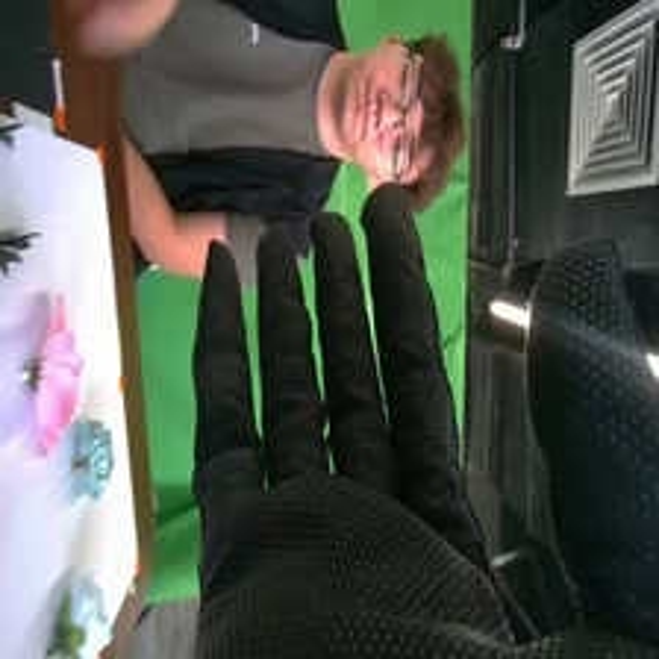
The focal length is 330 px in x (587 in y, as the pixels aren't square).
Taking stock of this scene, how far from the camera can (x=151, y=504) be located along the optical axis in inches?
18.02

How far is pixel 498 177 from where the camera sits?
2551mm

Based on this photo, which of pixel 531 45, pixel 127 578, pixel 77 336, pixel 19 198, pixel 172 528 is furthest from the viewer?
pixel 531 45

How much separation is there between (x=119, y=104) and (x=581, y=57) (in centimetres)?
231.2

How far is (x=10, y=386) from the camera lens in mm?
243

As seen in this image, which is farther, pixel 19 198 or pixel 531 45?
pixel 531 45

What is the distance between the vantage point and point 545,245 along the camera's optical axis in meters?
2.180

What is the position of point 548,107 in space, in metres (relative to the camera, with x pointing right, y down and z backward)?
(1.384, -0.794, -2.111)

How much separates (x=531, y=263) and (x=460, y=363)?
1159mm

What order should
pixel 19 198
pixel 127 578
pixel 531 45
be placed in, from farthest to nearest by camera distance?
pixel 531 45 → pixel 127 578 → pixel 19 198

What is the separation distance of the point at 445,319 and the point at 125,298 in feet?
4.466

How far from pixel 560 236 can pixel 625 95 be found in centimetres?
53.3

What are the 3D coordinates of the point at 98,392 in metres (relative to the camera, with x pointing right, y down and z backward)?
(-0.247, 0.039, -0.347)

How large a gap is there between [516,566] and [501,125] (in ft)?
6.562

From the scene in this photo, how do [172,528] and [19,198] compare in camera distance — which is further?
[172,528]

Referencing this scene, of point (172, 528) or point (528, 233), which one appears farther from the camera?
point (528, 233)

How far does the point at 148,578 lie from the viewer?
1.451 feet

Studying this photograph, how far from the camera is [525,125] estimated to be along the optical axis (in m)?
2.284

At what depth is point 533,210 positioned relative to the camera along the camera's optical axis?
7.405 ft

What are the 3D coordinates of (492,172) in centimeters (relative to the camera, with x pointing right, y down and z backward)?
(126.0, -68.8, -260.5)

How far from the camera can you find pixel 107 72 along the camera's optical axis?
0.392 metres

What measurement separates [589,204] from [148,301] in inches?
91.65

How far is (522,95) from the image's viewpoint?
2284mm
